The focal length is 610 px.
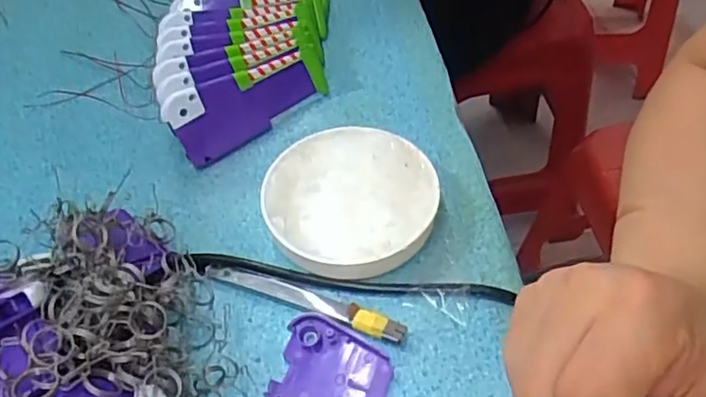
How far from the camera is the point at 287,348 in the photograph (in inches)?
13.42

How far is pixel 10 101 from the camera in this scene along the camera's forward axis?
480mm

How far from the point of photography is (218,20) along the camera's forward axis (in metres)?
0.467

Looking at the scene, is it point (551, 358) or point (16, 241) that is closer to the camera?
point (551, 358)

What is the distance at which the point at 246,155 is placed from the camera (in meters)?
0.433

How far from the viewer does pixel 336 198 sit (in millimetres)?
387

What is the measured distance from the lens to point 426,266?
0.364 metres

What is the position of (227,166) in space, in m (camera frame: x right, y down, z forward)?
(-0.088, -0.022, 0.428)

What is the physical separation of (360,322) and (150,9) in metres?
0.370

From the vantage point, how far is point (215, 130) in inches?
16.62

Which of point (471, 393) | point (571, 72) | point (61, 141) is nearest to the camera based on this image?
point (471, 393)

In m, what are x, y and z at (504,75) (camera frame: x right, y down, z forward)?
(0.226, -0.183, 0.913)

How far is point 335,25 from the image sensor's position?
0.523 m

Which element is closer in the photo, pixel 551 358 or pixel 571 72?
pixel 551 358

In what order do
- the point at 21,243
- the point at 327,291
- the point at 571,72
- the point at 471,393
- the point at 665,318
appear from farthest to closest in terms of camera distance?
the point at 571,72
the point at 21,243
the point at 327,291
the point at 471,393
the point at 665,318

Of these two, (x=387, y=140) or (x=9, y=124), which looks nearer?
(x=387, y=140)

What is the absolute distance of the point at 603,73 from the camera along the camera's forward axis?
1.379 meters

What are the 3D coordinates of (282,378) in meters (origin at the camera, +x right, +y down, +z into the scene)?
(-0.038, 0.098, 0.332)

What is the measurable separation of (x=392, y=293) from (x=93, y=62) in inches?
12.82

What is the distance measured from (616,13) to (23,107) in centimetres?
156.3

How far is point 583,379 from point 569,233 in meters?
1.002

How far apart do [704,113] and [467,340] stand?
0.612 ft

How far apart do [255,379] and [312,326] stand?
0.042 metres
